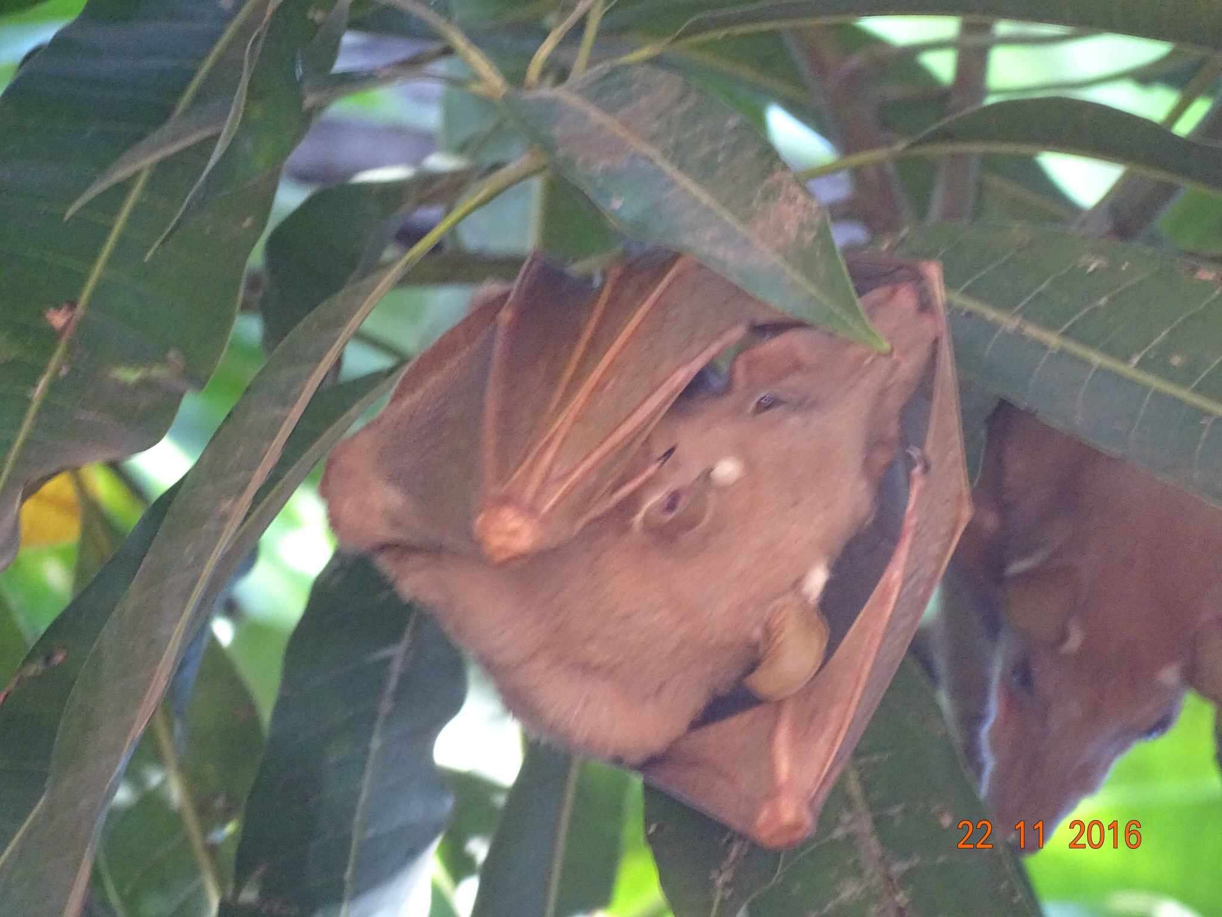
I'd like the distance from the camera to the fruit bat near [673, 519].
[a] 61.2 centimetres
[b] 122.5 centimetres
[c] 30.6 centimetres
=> [c]
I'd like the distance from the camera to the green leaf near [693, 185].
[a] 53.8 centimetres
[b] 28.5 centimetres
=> [b]
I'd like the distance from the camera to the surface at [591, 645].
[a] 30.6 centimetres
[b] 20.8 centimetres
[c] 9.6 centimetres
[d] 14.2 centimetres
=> [a]
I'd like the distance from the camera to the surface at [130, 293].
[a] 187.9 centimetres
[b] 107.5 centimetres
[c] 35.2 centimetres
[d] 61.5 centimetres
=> [c]
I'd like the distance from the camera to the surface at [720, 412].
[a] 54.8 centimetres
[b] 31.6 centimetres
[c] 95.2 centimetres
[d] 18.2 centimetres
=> [b]
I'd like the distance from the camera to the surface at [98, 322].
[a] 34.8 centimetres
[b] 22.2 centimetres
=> [a]
